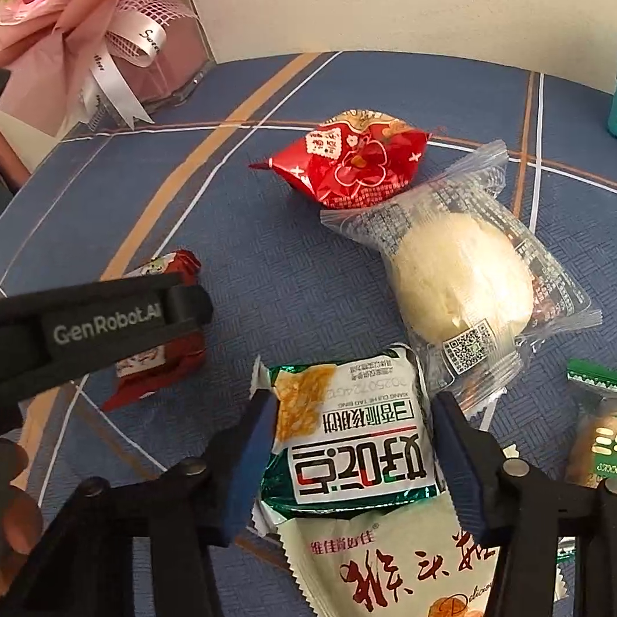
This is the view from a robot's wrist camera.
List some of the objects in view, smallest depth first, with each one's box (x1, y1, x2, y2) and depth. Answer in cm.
clear plastic wrapped bun: [321, 141, 601, 416]; 11.2 cm
red snack packet: [250, 110, 429, 209]; 15.1 cm

